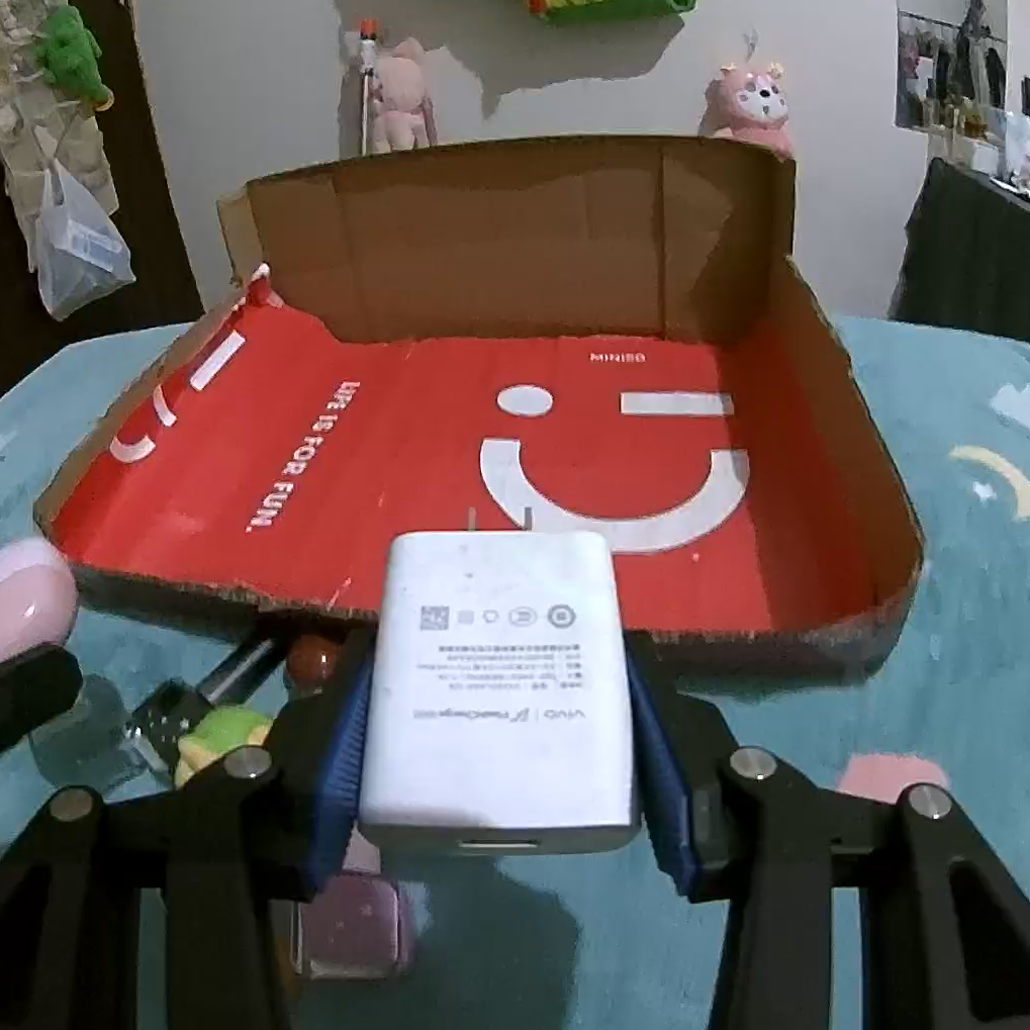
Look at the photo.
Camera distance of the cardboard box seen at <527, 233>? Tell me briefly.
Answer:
I'd say 0.375m.
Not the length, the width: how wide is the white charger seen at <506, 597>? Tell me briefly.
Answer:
I'd say 0.043m.
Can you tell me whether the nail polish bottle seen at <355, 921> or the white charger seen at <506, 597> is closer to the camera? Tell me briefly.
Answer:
Going with the white charger.
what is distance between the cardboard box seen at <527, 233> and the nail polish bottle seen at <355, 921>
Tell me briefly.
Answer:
My estimate is 0.375m.
